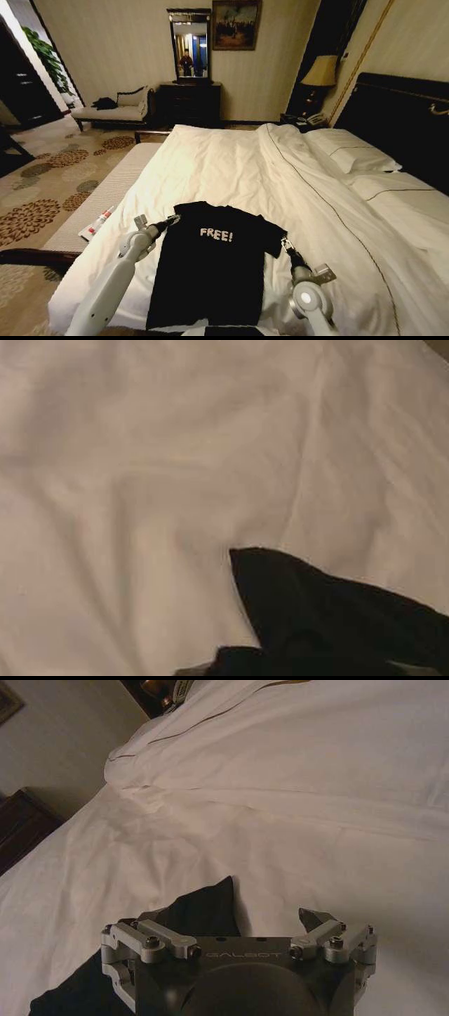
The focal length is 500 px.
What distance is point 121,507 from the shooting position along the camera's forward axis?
277 mm

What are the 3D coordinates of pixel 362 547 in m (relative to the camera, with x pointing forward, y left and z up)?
(0.384, -0.108, -0.031)

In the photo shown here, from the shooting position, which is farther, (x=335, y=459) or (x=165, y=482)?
(x=335, y=459)

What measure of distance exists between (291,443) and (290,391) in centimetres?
11.6

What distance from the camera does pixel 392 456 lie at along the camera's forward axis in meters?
0.55

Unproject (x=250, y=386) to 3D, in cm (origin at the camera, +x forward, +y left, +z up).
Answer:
(47.7, -2.5, 11.1)

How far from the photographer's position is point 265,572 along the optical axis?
28.2 cm

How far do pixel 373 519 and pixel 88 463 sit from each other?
0.24 meters

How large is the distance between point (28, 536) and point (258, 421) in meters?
0.24

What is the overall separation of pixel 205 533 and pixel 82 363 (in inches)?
6.00

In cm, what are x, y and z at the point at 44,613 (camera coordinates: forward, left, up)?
(21.0, 7.3, -4.3)

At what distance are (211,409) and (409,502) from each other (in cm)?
21.6

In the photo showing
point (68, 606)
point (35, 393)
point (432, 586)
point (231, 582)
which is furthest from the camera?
point (432, 586)

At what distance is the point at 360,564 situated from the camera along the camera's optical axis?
1.209 ft

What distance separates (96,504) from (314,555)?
15.1 centimetres

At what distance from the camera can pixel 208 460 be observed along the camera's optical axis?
13.84 inches

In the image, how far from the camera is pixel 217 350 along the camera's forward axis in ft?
1.65

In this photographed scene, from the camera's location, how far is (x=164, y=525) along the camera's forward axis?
0.930 ft

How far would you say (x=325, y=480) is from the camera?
1.330 feet

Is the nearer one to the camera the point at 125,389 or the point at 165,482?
the point at 165,482

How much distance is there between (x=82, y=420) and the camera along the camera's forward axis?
317 millimetres

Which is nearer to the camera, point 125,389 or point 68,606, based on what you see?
point 68,606

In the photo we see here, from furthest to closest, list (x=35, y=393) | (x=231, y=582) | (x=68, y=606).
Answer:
1. (x=35, y=393)
2. (x=231, y=582)
3. (x=68, y=606)
